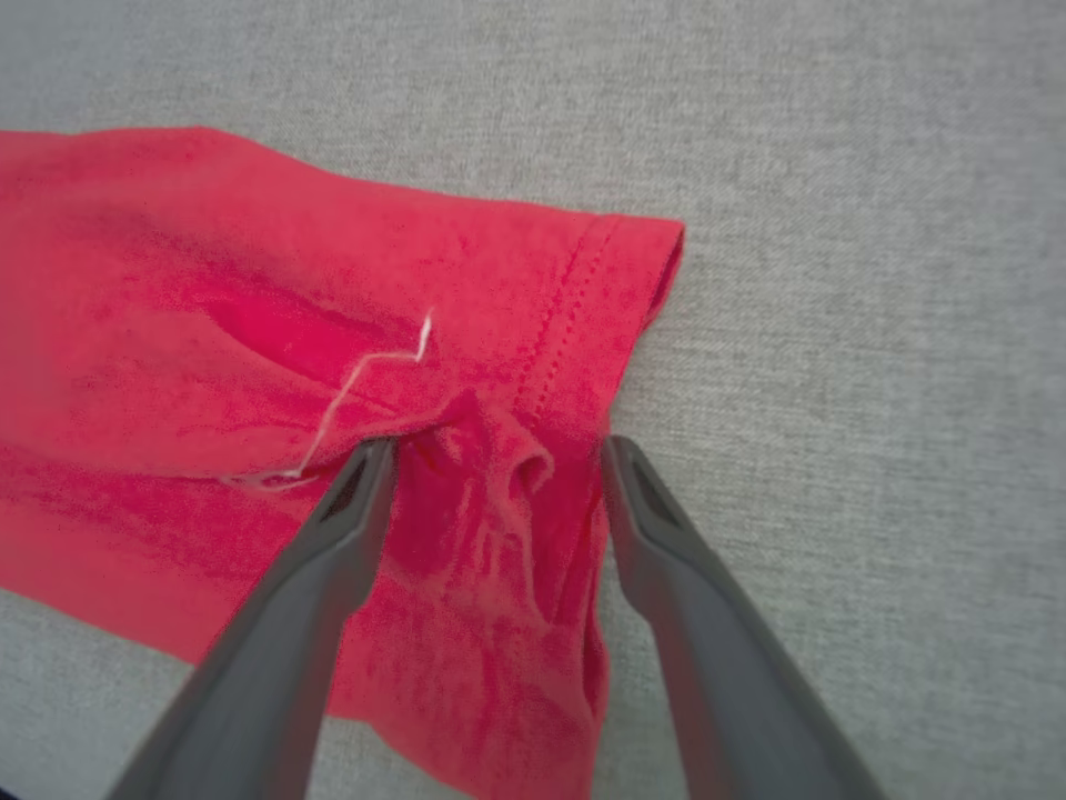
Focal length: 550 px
- Measure the hem for me, longest side. Answer in cm.
- Roughly 4.5 cm.
- Find the true width of the hem. Answer in cm.
- Roughly 1.7 cm.
- Give me the range from the camera to the hem. Answer in cm.
- Roughly 10.6 cm.
